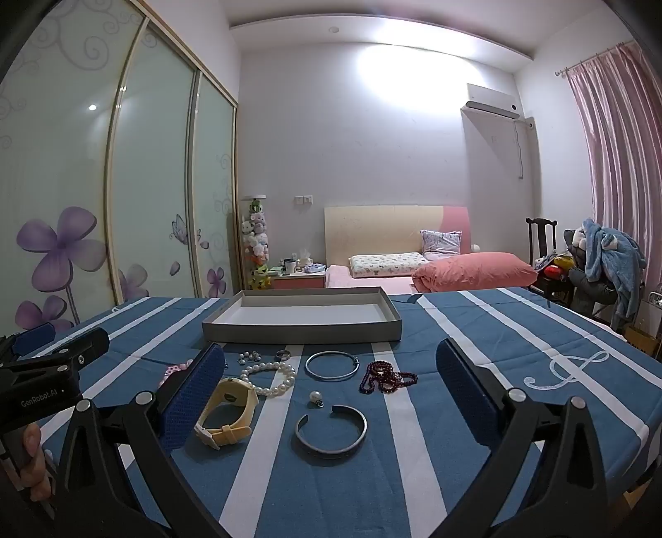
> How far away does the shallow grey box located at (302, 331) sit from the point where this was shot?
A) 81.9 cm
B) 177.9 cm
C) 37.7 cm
C
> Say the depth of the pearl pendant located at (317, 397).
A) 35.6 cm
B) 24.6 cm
B
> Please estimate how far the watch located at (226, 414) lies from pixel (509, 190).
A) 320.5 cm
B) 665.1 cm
A
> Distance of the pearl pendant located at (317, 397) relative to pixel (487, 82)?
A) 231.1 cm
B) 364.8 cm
B
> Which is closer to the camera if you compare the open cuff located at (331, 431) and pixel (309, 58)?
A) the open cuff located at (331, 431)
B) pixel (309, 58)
A
